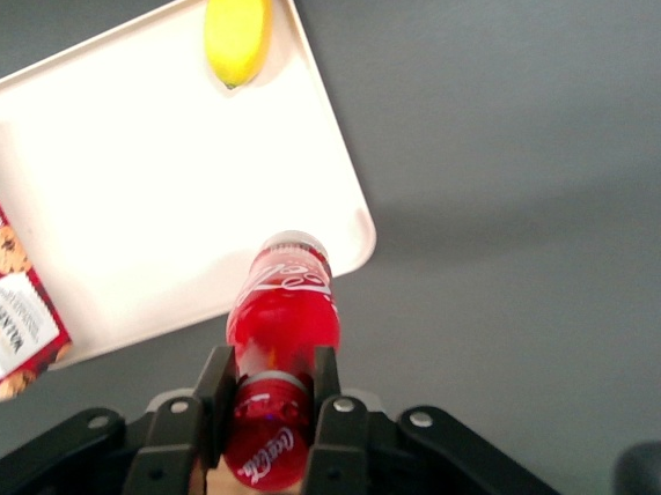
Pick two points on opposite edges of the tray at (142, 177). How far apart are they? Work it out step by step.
Real size ≈ 30.9 cm
Edges: (12, 224), (332, 109)
Size in the image = √((332 - 12)² + (224 - 109)²) = 340 px
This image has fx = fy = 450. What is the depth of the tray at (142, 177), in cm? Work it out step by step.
Distance = focal length · real size / size in the image = 450 · 30.9 / 340 = 40.9 cm
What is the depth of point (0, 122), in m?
0.387
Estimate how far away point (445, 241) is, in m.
0.398
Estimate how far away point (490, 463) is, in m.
0.086
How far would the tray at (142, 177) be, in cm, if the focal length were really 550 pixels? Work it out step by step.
Distance = focal length · real size / size in the image = 550 · 30.9 / 340 = 50.0 cm
